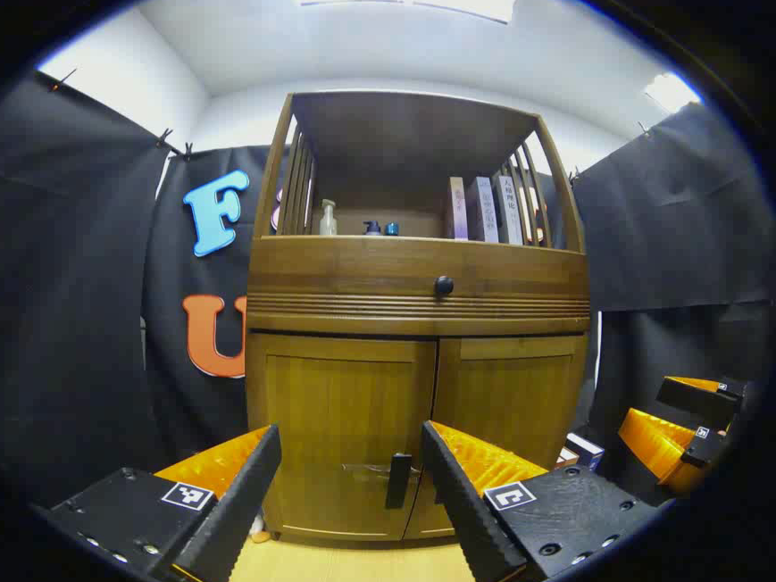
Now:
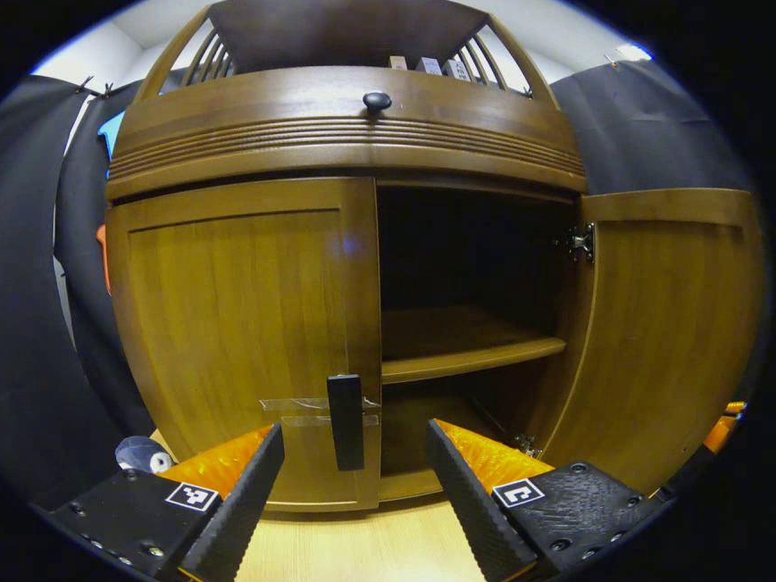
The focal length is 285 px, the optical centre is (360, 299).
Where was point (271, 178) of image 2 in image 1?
[372, 337]
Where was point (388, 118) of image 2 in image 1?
[449, 296]
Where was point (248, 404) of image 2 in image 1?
[334, 467]
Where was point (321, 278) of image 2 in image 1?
[396, 401]
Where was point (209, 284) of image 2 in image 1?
[324, 399]
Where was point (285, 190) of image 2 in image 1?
[381, 348]
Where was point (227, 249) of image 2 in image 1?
[339, 380]
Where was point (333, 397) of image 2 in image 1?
[393, 466]
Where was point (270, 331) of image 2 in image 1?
[359, 429]
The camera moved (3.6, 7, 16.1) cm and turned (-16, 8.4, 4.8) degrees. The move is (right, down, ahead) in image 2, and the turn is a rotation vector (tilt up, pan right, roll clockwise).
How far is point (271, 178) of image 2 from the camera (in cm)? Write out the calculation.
Same point in image 1: (372, 337)
Lens distortion: too large to triangulate
Depth by eye ≈ 21.4 cm
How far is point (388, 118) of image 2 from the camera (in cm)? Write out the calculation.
Same point in image 1: (449, 296)
Lens distortion: too large to triangulate
Depth by eye ≈ 21.2 cm
